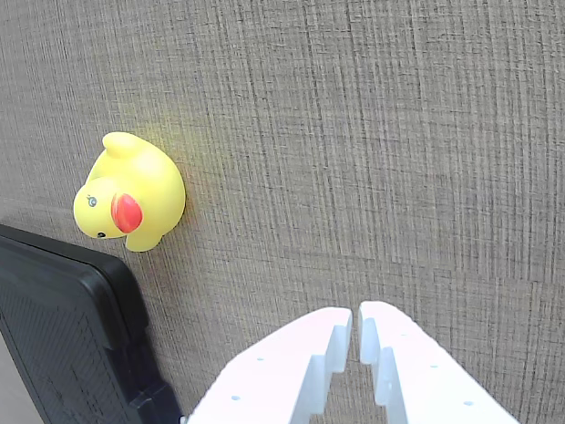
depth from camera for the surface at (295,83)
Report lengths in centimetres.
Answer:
roughly 10.6 cm
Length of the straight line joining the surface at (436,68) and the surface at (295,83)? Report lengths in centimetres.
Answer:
roughly 3.1 cm
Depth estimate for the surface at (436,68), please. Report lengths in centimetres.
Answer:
roughly 9.0 cm
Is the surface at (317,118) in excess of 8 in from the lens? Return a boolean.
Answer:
false
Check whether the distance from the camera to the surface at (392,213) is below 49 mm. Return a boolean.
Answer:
false
